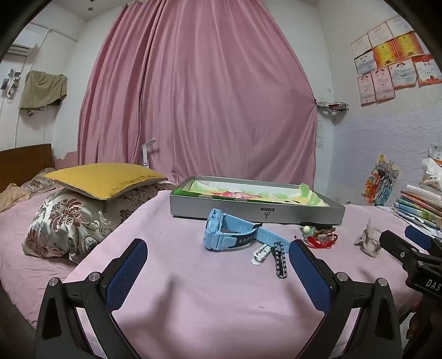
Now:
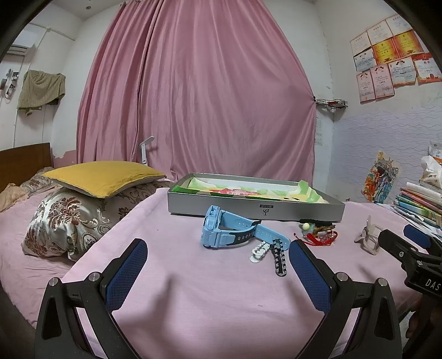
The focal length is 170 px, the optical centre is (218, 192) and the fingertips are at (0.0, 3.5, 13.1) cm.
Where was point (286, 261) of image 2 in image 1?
[287, 263]
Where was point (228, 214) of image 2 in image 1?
[230, 217]
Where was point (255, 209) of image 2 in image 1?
[256, 212]
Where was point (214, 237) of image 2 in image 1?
[216, 240]
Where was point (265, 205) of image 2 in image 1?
[266, 208]
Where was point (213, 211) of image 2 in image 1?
[216, 214]
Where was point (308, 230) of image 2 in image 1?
[309, 233]
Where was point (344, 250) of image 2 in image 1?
[344, 253]
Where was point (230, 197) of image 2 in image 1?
[232, 200]
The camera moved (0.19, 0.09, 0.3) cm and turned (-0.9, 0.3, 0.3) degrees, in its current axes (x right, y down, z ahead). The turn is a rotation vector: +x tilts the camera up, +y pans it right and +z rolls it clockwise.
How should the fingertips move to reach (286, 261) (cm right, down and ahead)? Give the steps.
In image 1: (287, 263)
Lens distortion: too large to triangulate
Depth by eye ≈ 17.3 cm
Right of the camera ≈ 7.8 cm
Down from the camera ≈ 7.9 cm
Offset = (right, down, depth) − fingertips = (7.8, 7.9, 17.3) − (0.0, 3.5, 13.1) = (7.8, 4.4, 4.2) cm
Would the fingertips close on that exact spot? no
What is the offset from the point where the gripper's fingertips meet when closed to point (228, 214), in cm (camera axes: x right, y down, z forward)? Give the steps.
In image 1: (230, 217)
Lens distortion: small
Without the rotation = (230, 217) rotated by (0.9, -0.3, -0.3) degrees = (229, 214)
Disparity in x = 229 − 228 = 1 px, too small to triangulate
Depth by eye ≈ 22.9 cm
Right of the camera = (x − centre x) × depth / focal length = (228 − 218) × 22.9 / 170 = 1.3 cm
Down from the camera = (y − centre y) × depth / focal length = (214 − 192) × 22.9 / 170 = 3.0 cm
Offset = (right, down, depth) − fingertips = (1.3, 3.0, 22.9) − (0.0, 3.5, 13.1) = (1.3, -0.5, 9.8) cm
Would the fingertips close on that exact spot? no
